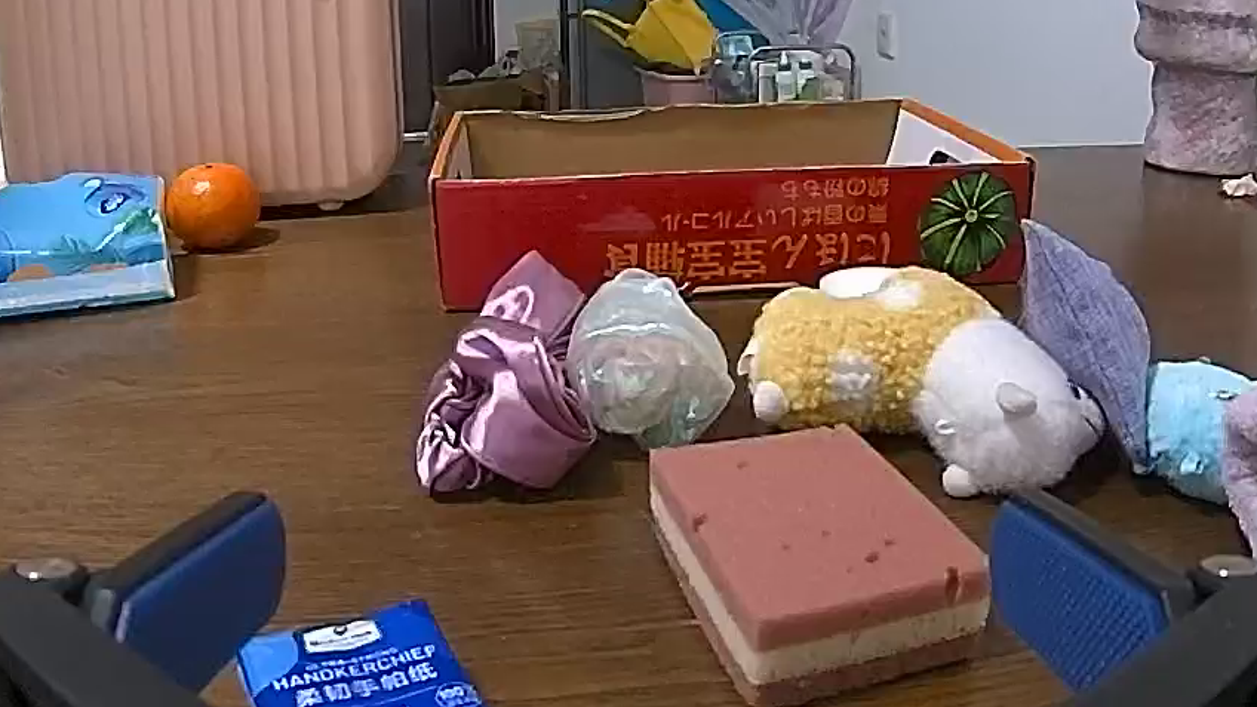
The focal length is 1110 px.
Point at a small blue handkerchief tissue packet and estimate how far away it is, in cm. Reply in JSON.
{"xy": [383, 700], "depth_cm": 23.8}
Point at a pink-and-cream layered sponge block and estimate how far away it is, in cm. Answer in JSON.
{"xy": [813, 559], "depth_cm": 28.8}
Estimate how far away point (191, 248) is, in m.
0.691
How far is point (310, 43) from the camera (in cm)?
74.0
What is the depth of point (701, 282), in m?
0.583
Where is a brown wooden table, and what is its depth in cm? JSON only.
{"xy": [57, 426], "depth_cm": 43.5}
